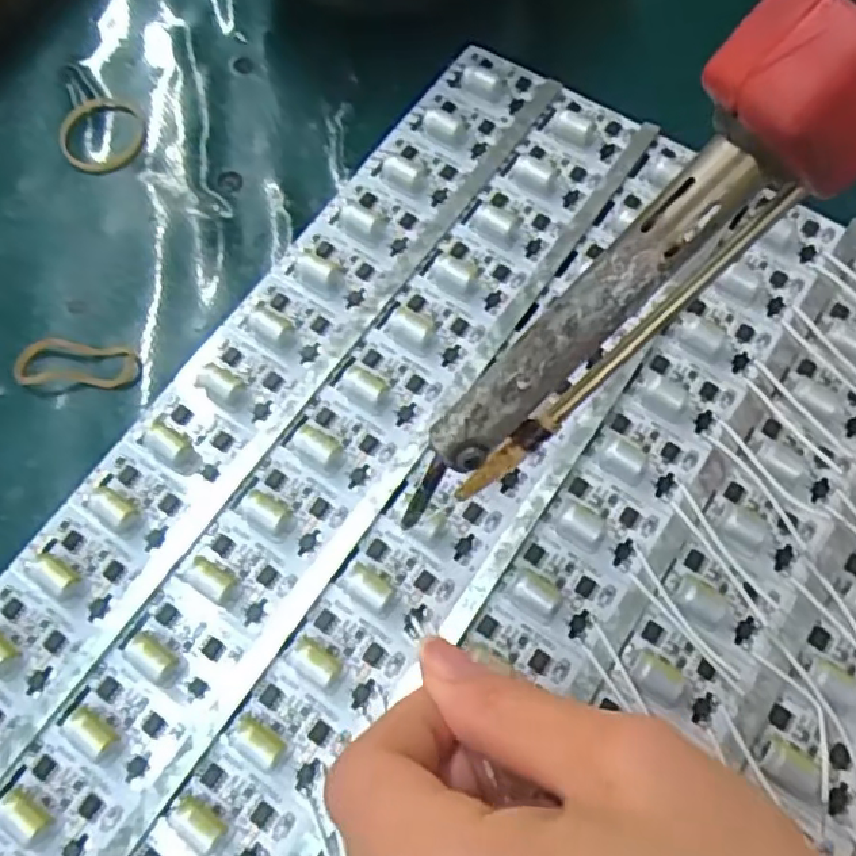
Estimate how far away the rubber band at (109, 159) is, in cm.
27.4
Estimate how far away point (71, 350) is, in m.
0.24
